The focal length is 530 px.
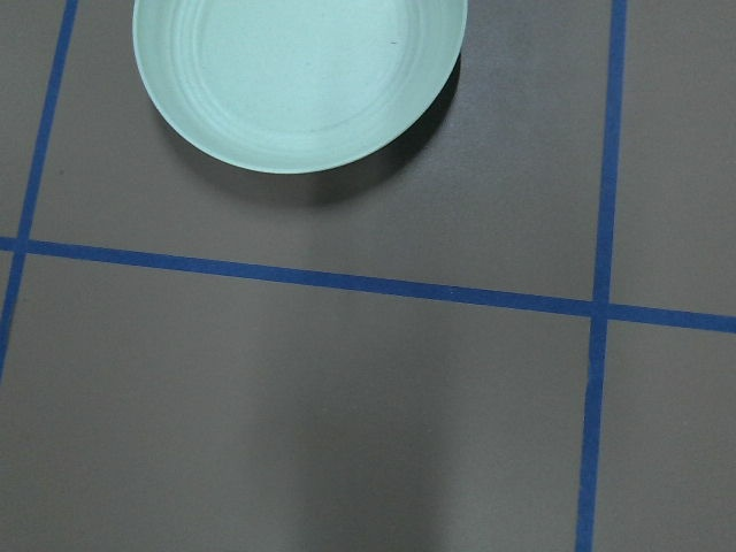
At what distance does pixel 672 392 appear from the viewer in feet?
1.069

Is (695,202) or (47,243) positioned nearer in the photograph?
(695,202)

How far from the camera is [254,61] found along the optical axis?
0.376 metres

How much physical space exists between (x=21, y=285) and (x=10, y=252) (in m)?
0.027

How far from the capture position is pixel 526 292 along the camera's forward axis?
0.342m

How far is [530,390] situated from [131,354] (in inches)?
10.58

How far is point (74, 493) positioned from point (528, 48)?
433mm

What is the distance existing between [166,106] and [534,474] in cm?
33.8

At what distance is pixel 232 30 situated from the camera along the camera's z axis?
38.1 cm

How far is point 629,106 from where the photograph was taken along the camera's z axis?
0.348 meters

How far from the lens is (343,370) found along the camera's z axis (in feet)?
1.148

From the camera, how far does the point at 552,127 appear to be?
0.352 meters

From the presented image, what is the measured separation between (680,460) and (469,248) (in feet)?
0.593

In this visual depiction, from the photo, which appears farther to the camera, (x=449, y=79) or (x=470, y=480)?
(x=449, y=79)

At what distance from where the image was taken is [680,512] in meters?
0.318

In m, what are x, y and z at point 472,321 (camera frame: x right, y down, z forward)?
(0.067, 0.031, 0.344)

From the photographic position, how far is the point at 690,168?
33.9 centimetres

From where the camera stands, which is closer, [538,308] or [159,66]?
[538,308]

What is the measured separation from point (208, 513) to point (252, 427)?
0.063 meters

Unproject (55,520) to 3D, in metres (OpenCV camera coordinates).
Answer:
(-0.213, 0.168, 0.360)

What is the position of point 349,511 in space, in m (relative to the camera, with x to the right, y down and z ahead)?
(-0.012, 0.152, 0.339)
